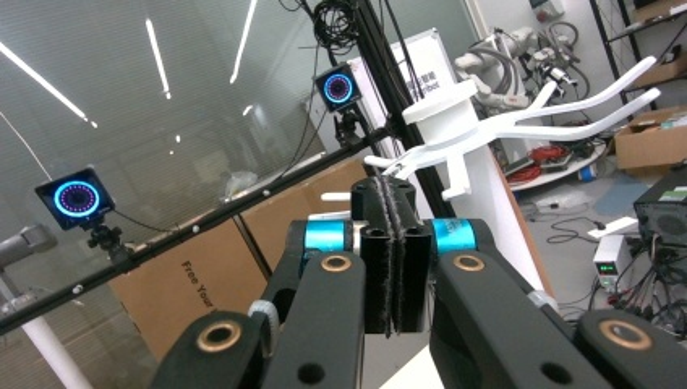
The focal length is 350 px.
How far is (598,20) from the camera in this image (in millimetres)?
2559

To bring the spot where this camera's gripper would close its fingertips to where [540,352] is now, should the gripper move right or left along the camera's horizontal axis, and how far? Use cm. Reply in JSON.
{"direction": "right", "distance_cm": 1.8}

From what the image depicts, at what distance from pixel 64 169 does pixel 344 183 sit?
1847mm

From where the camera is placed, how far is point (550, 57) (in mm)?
2733

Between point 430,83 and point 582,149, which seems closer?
point 430,83

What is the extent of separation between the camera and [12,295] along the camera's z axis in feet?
5.609

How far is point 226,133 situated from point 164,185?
23.03 inches

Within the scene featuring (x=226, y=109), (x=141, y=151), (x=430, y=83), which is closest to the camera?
(x=430, y=83)

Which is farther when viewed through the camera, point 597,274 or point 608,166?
point 608,166

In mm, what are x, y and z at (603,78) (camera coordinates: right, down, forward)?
(2019, -895, 2715)

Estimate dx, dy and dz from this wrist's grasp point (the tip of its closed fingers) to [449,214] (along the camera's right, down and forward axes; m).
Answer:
(0.416, 0.079, 1.305)

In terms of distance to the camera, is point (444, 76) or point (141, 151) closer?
point (444, 76)

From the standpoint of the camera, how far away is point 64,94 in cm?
228.7

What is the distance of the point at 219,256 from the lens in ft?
5.966

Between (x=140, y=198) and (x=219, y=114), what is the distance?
832 millimetres

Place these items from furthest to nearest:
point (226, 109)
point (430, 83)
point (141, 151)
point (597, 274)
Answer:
1. point (226, 109)
2. point (141, 151)
3. point (430, 83)
4. point (597, 274)

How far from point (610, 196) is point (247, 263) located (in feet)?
7.196

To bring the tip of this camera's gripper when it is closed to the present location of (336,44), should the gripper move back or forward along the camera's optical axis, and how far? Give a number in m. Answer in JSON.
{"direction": "forward", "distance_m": 1.156}

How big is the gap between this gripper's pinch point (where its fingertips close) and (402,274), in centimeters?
3.2

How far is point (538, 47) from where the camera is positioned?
2.878 meters

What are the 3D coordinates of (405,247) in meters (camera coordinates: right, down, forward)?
(0.014, 0.012, 0.081)

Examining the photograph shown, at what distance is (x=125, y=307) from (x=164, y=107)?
58.44 inches

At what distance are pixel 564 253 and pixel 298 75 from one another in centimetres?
228.2

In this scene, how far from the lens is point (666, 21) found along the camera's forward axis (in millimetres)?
2333

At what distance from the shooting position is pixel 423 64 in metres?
2.200

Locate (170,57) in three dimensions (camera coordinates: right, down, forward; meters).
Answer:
(-1.259, -0.990, 2.542)

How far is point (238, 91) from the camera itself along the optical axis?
2.738m
